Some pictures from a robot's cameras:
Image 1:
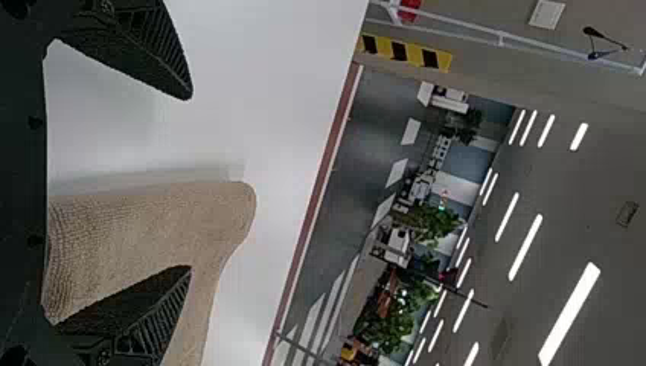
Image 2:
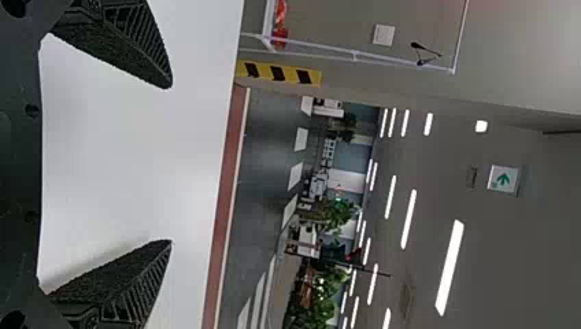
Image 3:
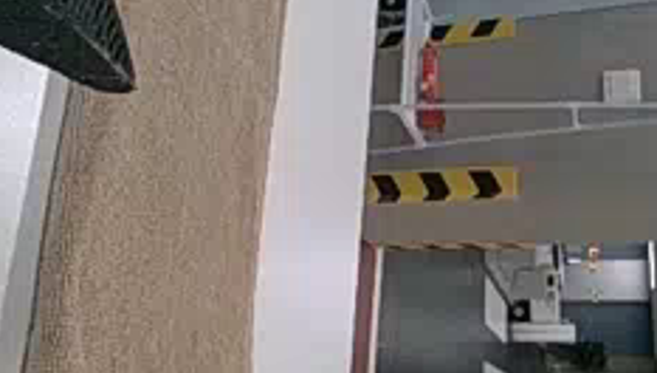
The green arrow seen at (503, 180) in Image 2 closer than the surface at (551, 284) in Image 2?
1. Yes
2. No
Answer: 2
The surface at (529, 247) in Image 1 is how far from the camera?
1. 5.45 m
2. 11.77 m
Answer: 1
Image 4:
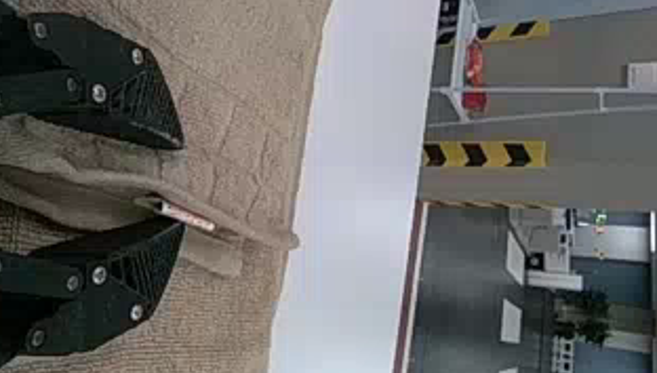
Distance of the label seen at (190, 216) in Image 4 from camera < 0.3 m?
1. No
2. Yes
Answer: 2
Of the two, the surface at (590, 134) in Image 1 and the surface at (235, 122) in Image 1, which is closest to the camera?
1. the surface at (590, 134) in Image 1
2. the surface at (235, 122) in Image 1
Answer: 2
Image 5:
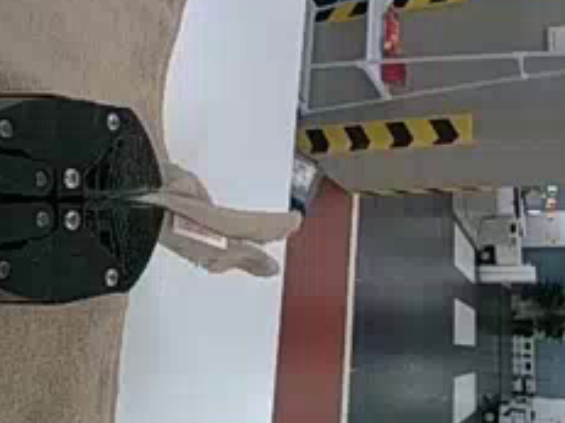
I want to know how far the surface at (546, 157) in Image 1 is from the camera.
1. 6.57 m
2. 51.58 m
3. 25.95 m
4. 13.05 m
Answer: 1
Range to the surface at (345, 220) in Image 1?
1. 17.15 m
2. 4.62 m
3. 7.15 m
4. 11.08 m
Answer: 2
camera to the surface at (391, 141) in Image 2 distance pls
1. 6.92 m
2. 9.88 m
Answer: 2
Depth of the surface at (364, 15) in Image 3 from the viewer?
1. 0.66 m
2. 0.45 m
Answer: 1
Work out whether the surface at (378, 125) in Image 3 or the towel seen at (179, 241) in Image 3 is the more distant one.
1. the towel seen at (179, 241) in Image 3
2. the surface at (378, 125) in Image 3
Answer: 2
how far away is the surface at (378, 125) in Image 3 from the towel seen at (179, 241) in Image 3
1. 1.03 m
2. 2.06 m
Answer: 2
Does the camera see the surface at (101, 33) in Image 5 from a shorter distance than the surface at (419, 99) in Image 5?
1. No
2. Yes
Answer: 2
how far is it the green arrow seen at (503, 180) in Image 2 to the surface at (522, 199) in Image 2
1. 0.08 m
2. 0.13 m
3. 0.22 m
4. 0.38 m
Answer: 3
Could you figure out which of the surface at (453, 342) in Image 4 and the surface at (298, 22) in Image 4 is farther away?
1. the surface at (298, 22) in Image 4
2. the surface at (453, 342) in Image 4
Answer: 2
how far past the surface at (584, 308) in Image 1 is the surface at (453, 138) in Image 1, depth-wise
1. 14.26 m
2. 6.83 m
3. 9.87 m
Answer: 3
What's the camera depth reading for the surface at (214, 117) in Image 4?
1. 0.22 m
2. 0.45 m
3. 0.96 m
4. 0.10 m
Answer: 1
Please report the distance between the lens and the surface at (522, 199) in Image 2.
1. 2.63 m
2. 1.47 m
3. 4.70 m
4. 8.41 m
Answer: 1
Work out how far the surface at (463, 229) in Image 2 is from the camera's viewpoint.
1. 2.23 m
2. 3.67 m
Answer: 2
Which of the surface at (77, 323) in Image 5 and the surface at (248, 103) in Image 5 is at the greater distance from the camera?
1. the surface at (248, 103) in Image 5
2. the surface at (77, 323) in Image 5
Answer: 1
